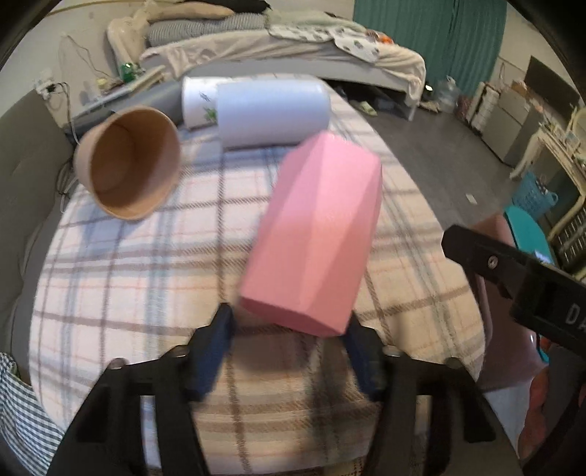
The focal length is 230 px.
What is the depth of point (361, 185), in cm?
10.0
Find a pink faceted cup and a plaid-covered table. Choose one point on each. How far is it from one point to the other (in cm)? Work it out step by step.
Pink faceted cup: pixel (314, 234), depth ≈ 8.7 cm
Plaid-covered table: pixel (146, 278), depth ≈ 13.4 cm
Difference across the image ≈ 11.0 cm
Depth difference = 13.4 − 8.7 = 4.7 cm
Total distance = √(difference across the image² + depth difference²) = √(11.0² + 4.7²) = 12.0 cm
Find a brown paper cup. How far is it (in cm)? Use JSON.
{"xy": [128, 164], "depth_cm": 18.7}
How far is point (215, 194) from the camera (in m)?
0.176
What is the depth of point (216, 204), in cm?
17.0
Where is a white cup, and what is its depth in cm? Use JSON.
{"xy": [271, 109], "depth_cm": 16.7}
